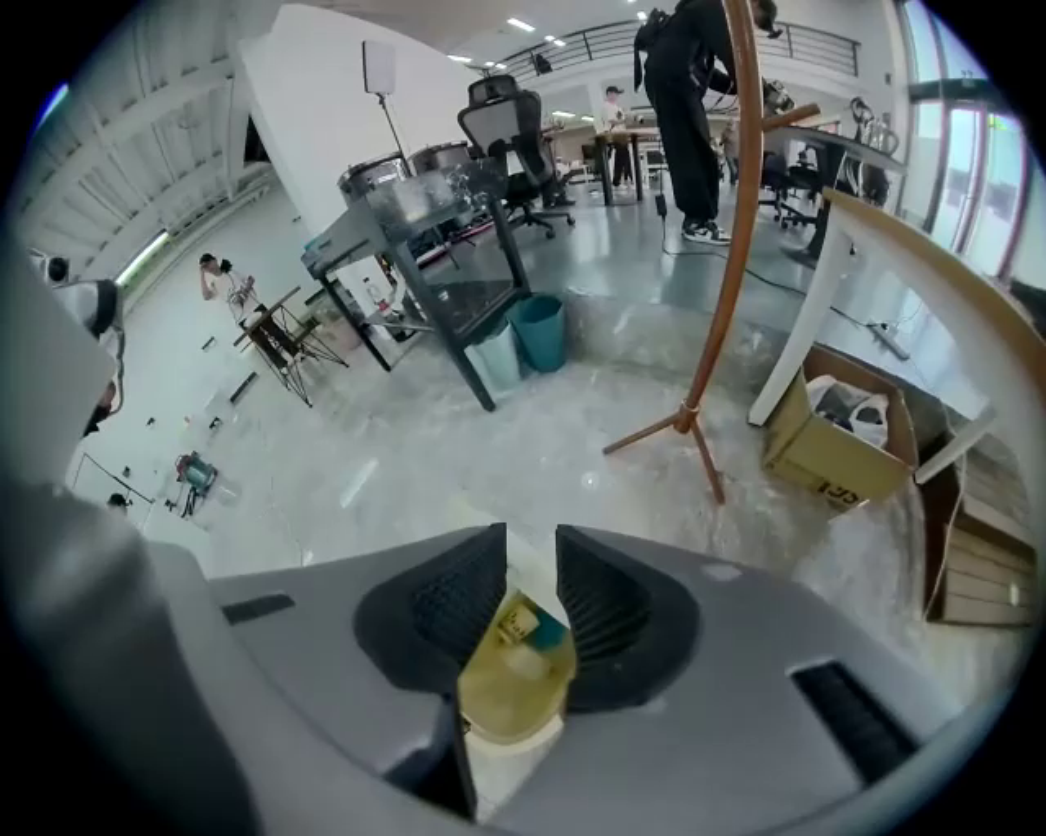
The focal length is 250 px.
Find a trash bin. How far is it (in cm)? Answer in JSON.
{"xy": [540, 353], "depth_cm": 101.7}
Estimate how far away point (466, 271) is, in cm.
146.5
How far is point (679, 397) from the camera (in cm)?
86.5
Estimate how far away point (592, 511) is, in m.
0.701
